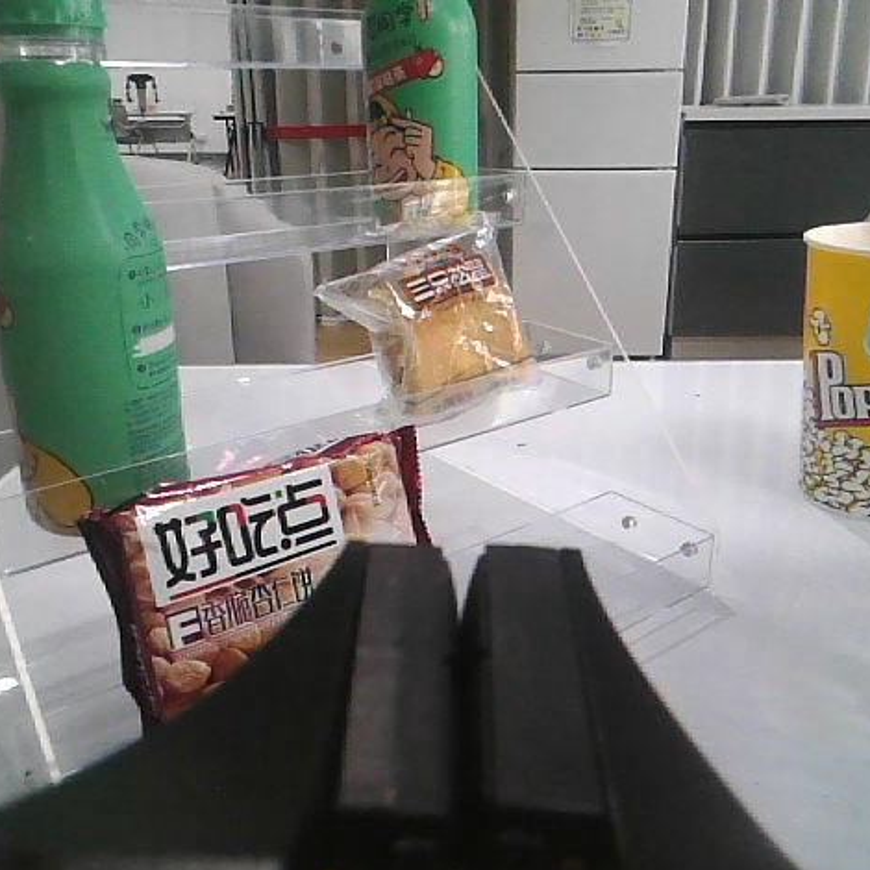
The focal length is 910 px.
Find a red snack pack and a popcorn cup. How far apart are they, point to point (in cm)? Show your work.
Red snack pack: pixel (210, 563), depth ≈ 34.3 cm
Popcorn cup: pixel (856, 434), depth ≈ 57.8 cm
Difference across the image ≈ 34.6 cm
Depth difference = 57.8 - 34.3 = 23.5 cm
Total distance = √(difference across the image² + depth difference²) = √(34.6² + 23.5²) = 41.8 cm
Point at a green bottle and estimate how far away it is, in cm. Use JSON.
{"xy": [74, 250], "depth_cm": 33.2}
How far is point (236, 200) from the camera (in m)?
0.44
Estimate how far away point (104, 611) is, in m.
0.50
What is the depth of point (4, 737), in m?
0.40
